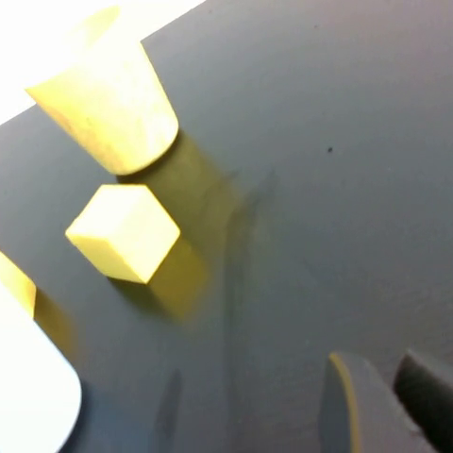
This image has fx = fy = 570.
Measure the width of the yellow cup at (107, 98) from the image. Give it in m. 0.058
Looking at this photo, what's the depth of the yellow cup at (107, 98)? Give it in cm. 28.9
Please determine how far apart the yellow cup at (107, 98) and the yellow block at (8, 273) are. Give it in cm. 10.2
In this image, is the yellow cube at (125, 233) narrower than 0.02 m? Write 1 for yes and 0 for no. 0
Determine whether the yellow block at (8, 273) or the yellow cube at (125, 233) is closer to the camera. yellow cube
